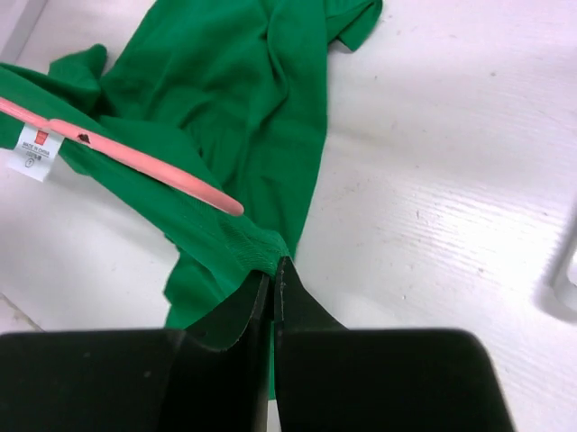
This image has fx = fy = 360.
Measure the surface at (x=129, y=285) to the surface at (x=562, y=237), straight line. Approx. 0.347 meters
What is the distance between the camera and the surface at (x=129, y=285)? Approx. 0.335 meters
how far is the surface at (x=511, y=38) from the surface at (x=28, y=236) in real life Approx. 0.504 meters
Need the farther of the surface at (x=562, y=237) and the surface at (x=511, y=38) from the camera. The surface at (x=511, y=38)
